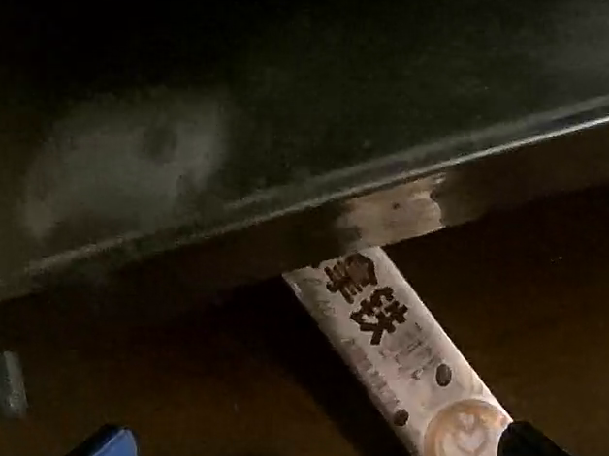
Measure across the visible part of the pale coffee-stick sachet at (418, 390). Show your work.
True size ≈ 2.1 cm
Opposite edges: (383, 415), (465, 358)
Size in the image = sqrt((465 - 383)^2 + (415 - 358)^2) = 100 px
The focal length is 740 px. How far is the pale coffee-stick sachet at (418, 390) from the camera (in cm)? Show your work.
Distance = focal length * true size / size in the image = 740 * 2.1 / 100 = 15.5 cm
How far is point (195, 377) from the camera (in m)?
0.171
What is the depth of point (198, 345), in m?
0.172
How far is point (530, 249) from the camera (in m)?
0.159
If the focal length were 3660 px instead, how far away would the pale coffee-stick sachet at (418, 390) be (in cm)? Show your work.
Distance = focal length * true size / size in the image = 3660 * 2.1 / 100 = 76.9 cm
